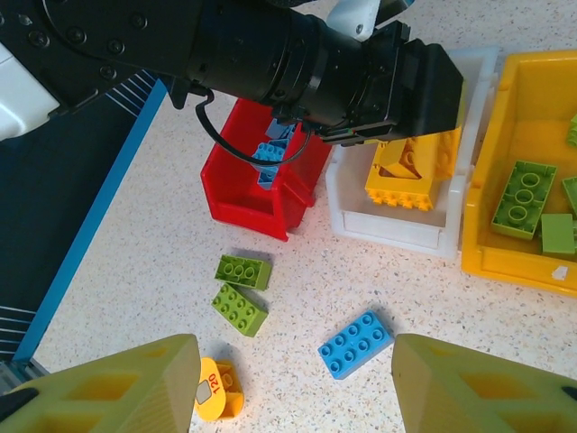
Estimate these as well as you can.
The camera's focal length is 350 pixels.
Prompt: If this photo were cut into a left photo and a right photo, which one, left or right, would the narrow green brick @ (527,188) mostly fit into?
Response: right

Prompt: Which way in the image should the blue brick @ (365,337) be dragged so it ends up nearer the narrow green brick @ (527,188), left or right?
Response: right

